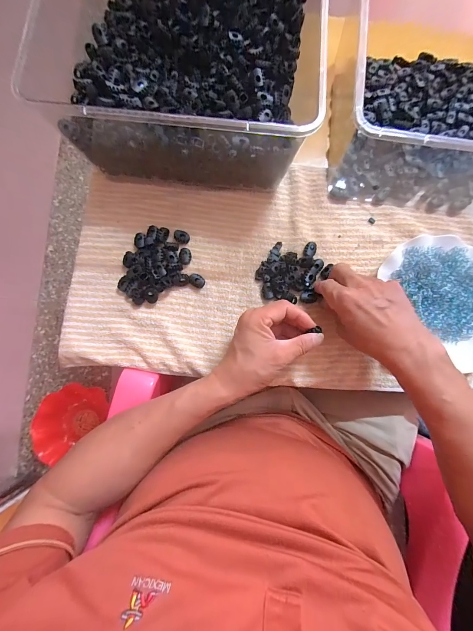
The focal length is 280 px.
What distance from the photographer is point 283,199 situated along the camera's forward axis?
41.1 centimetres

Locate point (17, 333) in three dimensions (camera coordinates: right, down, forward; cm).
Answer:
(-99.4, 8.0, 126.6)

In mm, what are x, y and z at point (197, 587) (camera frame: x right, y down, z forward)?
(-28, 191, 196)

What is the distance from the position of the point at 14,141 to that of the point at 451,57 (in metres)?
1.461

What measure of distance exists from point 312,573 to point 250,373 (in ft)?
0.537

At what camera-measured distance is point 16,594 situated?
0.602ft

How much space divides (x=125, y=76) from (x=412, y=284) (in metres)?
0.462

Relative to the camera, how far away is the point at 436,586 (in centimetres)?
36.5

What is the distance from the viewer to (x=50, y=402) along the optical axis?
0.779 metres

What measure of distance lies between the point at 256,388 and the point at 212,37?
0.461m

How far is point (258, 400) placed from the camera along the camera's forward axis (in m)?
0.425

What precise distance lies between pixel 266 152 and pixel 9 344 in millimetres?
1432

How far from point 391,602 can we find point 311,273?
323mm

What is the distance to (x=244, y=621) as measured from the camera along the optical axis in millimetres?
183

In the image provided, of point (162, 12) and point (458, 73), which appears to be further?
point (458, 73)

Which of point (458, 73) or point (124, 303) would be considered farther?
point (458, 73)

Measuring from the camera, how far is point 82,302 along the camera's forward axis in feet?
1.251

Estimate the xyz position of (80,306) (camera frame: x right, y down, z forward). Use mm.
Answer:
(-212, -12, 380)

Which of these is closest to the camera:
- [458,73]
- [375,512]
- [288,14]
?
[375,512]

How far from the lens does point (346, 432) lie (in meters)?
0.420

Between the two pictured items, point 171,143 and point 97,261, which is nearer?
point 171,143

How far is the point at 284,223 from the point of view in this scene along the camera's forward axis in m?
0.407

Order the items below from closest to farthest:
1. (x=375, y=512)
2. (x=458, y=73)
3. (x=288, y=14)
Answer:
(x=375, y=512) < (x=288, y=14) < (x=458, y=73)
